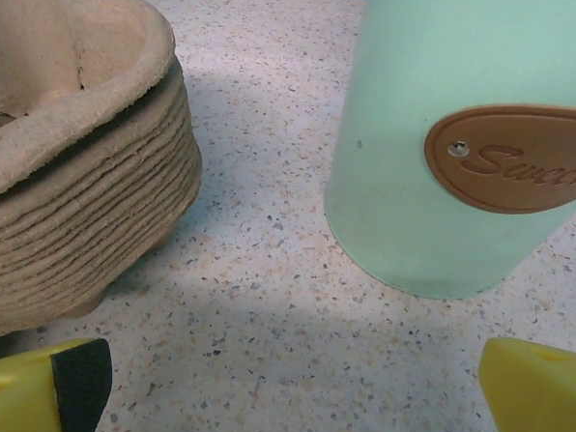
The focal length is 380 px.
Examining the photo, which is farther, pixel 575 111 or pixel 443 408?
pixel 443 408

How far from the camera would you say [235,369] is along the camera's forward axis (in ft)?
0.497

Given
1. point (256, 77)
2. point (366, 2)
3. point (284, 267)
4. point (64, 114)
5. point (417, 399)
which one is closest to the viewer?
point (64, 114)

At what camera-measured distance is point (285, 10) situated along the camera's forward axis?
13.37 inches

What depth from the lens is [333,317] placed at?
16.7 cm

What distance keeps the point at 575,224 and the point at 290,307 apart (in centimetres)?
16.6

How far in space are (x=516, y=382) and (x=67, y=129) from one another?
114 mm

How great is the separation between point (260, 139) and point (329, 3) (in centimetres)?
20.0

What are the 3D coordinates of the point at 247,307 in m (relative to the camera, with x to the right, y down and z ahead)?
(-0.018, 0.041, 0.168)

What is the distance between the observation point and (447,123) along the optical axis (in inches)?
4.23

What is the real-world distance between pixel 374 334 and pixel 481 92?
10.7 centimetres

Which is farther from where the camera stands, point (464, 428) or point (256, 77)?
point (256, 77)

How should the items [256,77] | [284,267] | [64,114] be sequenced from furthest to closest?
[256,77] > [284,267] > [64,114]

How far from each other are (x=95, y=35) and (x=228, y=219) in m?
0.100

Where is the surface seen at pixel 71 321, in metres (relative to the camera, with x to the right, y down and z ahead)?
(-0.093, 0.045, 0.160)

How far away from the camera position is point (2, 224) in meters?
0.084

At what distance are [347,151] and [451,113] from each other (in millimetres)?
57

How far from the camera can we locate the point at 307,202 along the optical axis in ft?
0.676

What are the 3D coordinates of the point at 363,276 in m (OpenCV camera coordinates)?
(0.036, 0.029, 0.181)

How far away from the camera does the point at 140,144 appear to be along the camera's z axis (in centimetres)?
10.6

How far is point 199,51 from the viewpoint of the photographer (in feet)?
0.952

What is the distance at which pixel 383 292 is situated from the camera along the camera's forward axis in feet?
0.578
